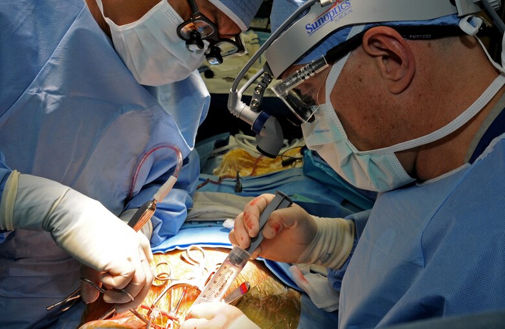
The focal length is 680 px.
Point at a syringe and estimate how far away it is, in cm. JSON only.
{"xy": [238, 257], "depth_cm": 90.4}
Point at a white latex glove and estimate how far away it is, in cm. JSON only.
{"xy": [294, 234], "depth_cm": 95.2}
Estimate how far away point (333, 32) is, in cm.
79.3
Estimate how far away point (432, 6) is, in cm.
76.1
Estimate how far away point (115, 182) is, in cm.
100.2
